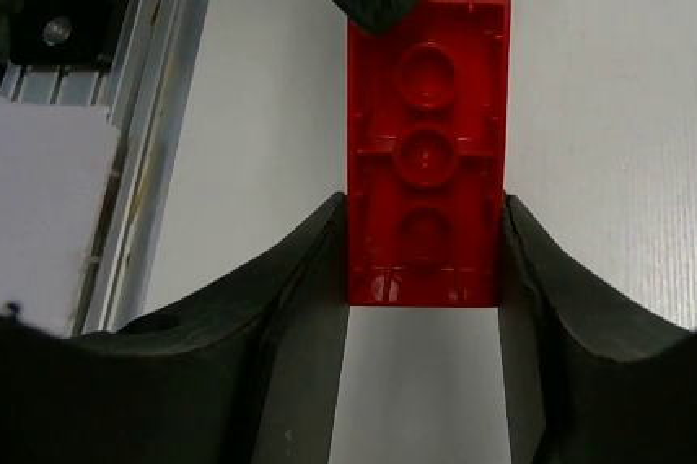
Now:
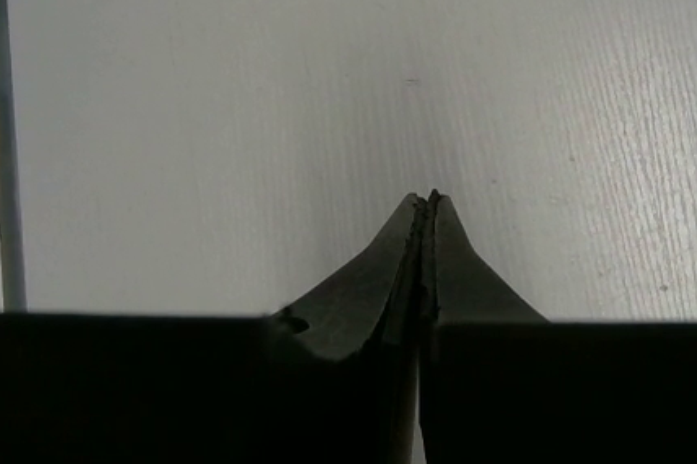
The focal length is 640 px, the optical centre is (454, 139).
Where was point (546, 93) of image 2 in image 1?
[637, 270]
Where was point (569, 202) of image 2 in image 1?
hidden
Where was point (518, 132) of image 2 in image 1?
hidden
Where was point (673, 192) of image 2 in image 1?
out of view
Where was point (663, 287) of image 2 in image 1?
out of view
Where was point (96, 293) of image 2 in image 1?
hidden
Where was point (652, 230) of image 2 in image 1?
out of view
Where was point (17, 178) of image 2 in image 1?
[157, 219]
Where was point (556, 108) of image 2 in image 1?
[643, 286]
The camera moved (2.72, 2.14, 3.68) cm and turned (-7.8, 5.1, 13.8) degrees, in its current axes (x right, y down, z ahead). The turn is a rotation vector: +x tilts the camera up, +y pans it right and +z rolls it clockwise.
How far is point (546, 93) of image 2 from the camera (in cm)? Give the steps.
In image 1: (637, 270)
Lens distortion: small
With the camera's turn undone = (637, 270) rotated by (7.8, -5.1, -13.8) degrees = (590, 141)
Disparity in y = 141 - 93 = 48 px
Pixels from centre = 141 - 139 = 2 px
Depth = (focal length * move down - pixels from centre * move ahead) / disparity = (640 * 2.14 - 2 * 3.68) / 48 = (1369.6 - 7.36) / 48 = 1362.24 / 48 = 28.4 cm
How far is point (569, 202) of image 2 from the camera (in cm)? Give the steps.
In image 1: hidden, so can't triangulate
Depth by eye ≈ 27.1 cm
